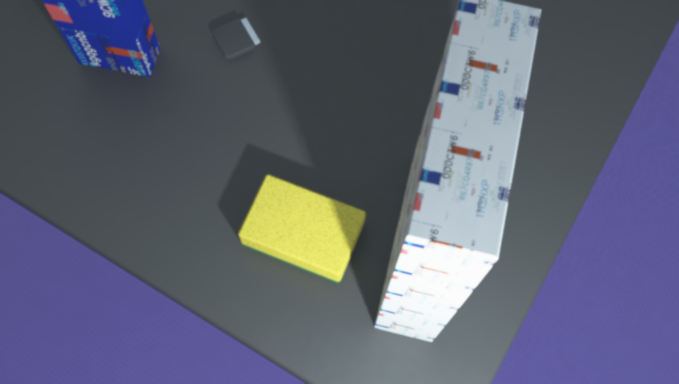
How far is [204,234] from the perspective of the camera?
769 mm

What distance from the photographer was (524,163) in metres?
0.807

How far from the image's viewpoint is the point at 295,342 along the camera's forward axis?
73.2 centimetres

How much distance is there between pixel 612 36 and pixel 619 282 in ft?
2.753

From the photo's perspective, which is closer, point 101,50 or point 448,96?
point 448,96

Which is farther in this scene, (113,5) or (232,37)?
(232,37)

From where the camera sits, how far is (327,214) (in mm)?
745

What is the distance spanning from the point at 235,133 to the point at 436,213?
38.7 cm

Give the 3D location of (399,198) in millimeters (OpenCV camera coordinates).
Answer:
(62, 7, 788)

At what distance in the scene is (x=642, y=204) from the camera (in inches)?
64.44

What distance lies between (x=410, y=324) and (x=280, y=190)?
18.5cm

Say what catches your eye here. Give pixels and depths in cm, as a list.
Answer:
- box [460, 168]: 48.4 cm
- sponge [302, 228]: 73.9 cm

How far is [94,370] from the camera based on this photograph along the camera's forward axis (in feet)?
4.859

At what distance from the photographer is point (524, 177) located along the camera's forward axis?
0.801m

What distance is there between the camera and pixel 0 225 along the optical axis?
1.583 meters

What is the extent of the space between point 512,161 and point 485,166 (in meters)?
0.018

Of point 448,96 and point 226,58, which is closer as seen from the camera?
point 448,96

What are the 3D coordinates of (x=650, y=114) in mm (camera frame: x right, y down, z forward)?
(705, -175, 1716)
